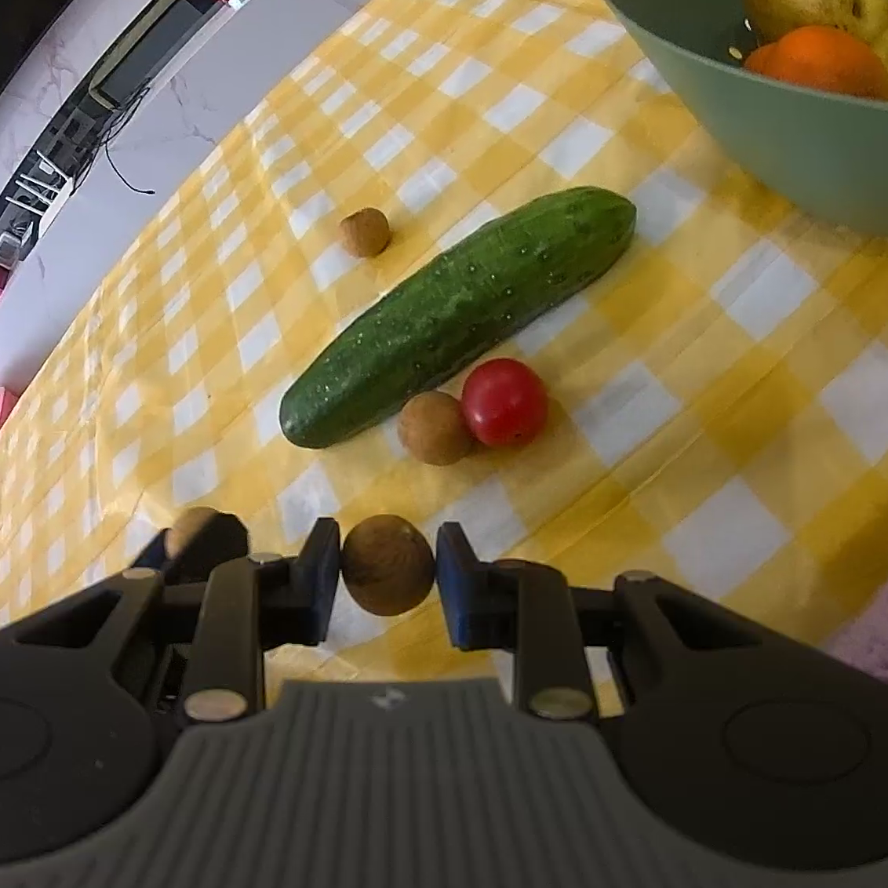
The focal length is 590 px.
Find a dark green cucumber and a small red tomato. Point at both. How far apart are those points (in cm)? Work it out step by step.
Dark green cucumber: pixel (544, 252), depth ≈ 18.4 cm
Small red tomato: pixel (505, 397), depth ≈ 18.1 cm
Offset across the image ≈ 4.9 cm
Depth offset = 18.4 - 18.1 = 0.3 cm
Total distance = √(offset across the image² + depth offset²) = √(4.9² + 0.3²) = 4.9 cm
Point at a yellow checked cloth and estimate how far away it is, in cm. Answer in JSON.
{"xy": [775, 394], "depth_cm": 14.5}
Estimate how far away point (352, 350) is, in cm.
21.2
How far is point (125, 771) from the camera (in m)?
0.043
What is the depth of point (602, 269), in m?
0.192
